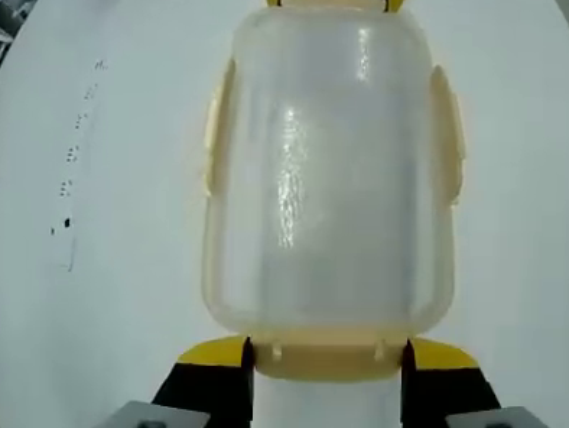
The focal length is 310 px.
Q: distance between point (478, 152) and point (549, 356)? Report lengths in mm. Measured point to point, point (478, 152) and point (549, 356) are 189 millimetres apart.
Check whether the distance from the camera to point (319, 201) is below 80 millimetres. no
Estimate the camera's range to point (178, 175). Report lengths in mm. The depth of point (178, 175) is 261 millimetres.
